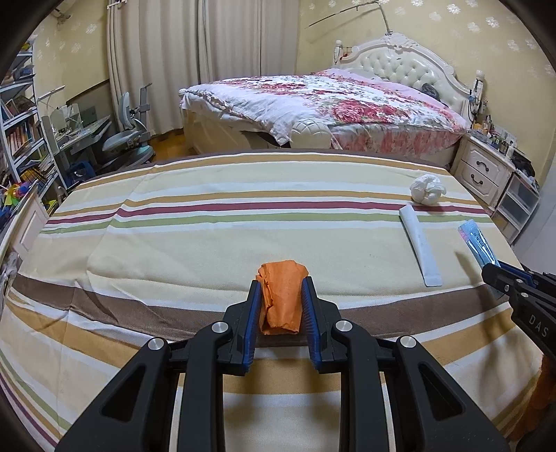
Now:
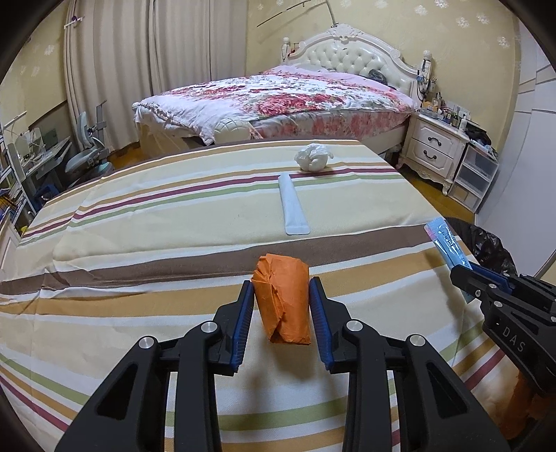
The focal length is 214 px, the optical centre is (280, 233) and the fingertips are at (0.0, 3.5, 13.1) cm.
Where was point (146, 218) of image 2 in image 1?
[242, 239]
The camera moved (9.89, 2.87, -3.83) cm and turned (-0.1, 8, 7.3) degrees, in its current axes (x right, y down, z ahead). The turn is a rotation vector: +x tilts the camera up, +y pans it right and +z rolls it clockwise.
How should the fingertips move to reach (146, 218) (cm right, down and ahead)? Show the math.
In image 1: (242, 239)
Lens distortion: too large to triangulate
Depth: about 21.8 cm
Right of the camera: about -16.0 cm
Down from the camera: about -1.8 cm
Offset = (right, down, depth) - fingertips = (-16.0, -1.8, 21.8) - (0.0, 3.5, 13.1) = (-16.0, -5.3, 8.7) cm
If I closed now, would that point be between the fingertips? no
